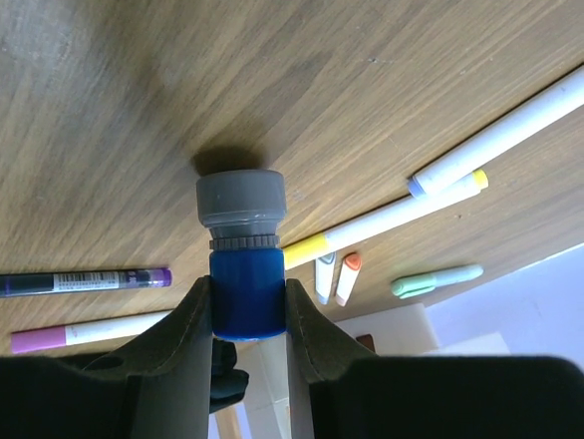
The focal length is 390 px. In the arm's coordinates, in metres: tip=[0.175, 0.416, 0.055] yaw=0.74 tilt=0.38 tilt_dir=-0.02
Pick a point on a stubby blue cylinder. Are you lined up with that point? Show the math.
Stubby blue cylinder: pixel (248, 276)
Going straight down, the gripper lands at: (224, 194)
Offset right in the image ~ -0.001 m
Offset up in the image ~ 0.018 m, ignoring height (the point only appears below the landing spot because of the viewpoint)
Image right, in the arm's axes = (cos(yaw), sin(yaw)) = (cos(0.74), sin(0.74)) = (0.738, 0.674)
Image up, in the arm's axes = (-sin(yaw), cos(yaw)) = (-0.674, 0.738)
Move = offset right * image right + offset up * image up = -0.001 * (0.738, 0.674) + 0.018 * (-0.674, 0.738) = (-0.013, 0.013) m
Target = tip + move = (0.175, 0.416) + (-0.013, 0.013) = (0.162, 0.429) m
Length of the move = sqrt((-0.013)**2 + 0.013**2) = 0.018 m
Lined up (within 0.02 m)? 0.018 < 0.02, so yes
